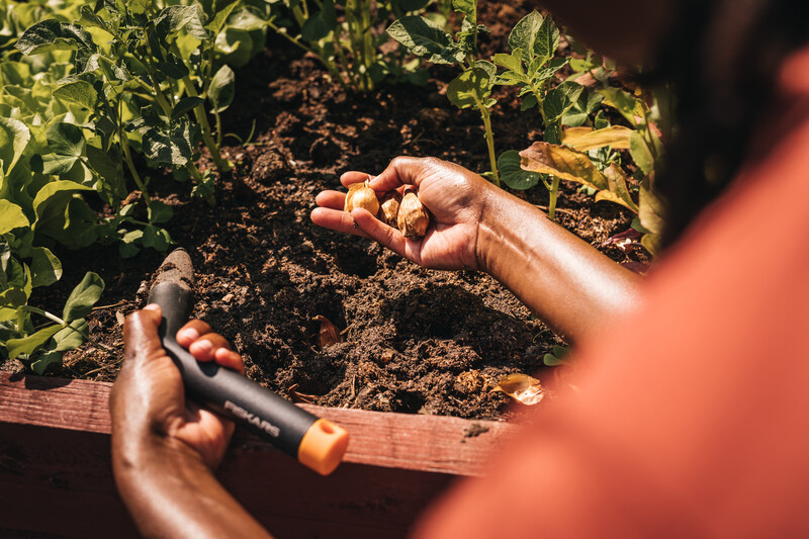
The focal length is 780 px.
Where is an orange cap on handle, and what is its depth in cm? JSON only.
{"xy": [323, 446], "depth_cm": 58.3}
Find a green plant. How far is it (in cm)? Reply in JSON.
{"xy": [537, 92], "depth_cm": 75.2}
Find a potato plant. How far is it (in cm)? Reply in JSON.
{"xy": [607, 143], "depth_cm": 72.7}
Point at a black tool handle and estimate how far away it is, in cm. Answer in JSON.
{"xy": [228, 381], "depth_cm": 62.0}
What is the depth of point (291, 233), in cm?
87.7
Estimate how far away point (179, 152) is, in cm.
77.5
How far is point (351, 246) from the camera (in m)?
0.87
